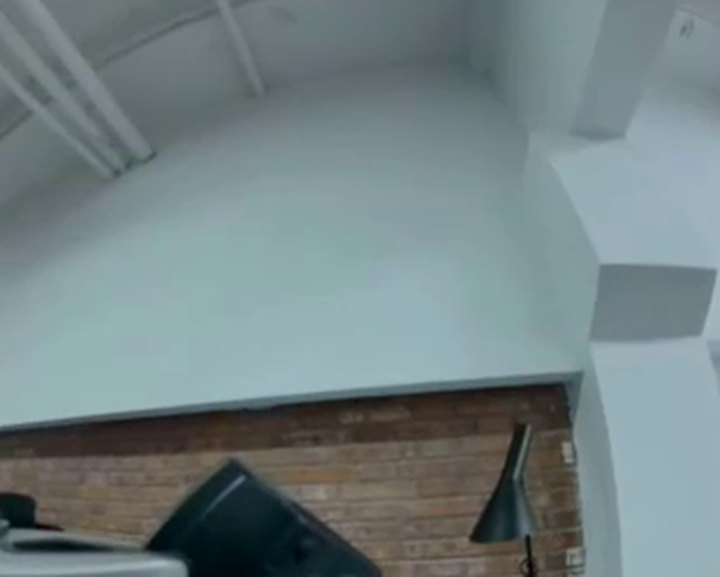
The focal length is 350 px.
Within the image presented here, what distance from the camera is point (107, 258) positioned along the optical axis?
4.328 feet

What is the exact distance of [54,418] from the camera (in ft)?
3.136

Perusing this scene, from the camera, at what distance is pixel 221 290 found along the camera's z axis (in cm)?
111.7

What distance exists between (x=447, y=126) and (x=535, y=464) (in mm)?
1278

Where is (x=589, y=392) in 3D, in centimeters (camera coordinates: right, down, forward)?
(61.3, 23.6, 81.3)

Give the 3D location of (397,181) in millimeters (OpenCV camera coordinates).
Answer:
(128, -376, 1275)

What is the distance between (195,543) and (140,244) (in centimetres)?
148.3

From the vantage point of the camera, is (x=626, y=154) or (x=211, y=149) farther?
(x=211, y=149)

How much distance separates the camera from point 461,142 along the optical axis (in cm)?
136.5

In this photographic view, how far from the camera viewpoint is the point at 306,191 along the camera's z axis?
1.307 m

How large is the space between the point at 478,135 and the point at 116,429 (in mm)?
1765

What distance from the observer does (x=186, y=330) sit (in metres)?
1.055

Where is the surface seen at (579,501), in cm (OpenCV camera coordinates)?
(64.1, 54.7, 76.6)

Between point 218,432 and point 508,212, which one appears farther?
point 508,212

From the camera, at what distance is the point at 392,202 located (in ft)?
4.008

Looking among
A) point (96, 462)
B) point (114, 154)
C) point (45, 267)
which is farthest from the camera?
point (114, 154)

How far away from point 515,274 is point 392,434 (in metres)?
0.595

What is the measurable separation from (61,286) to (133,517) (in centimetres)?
107.3

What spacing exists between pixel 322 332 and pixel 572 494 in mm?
857

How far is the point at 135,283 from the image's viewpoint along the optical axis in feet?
3.959

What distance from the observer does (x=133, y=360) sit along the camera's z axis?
40.44 inches

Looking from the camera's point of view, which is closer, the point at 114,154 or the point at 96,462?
the point at 96,462

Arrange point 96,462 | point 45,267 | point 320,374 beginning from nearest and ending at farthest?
point 320,374
point 96,462
point 45,267
